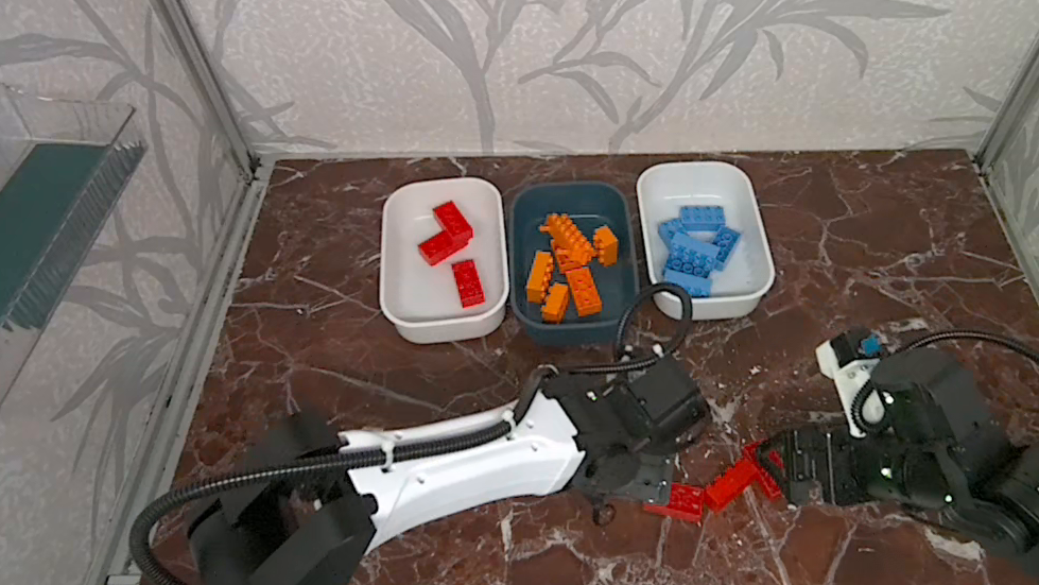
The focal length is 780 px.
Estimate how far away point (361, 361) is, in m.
1.01
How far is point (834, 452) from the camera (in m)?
0.66
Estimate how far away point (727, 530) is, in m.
0.87
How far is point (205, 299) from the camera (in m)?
1.12
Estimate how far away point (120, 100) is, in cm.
95.8
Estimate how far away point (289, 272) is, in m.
1.09
